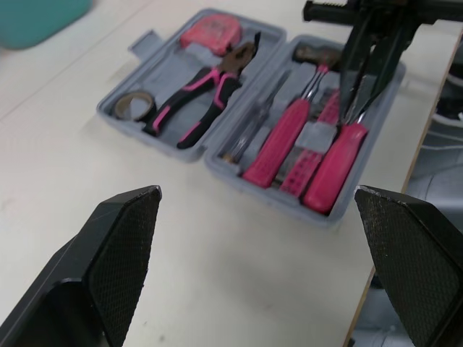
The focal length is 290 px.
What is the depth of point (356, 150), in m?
0.234
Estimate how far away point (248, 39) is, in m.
0.334
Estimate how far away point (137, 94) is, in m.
0.296
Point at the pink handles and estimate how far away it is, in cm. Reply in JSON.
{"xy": [281, 145], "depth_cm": 24.3}
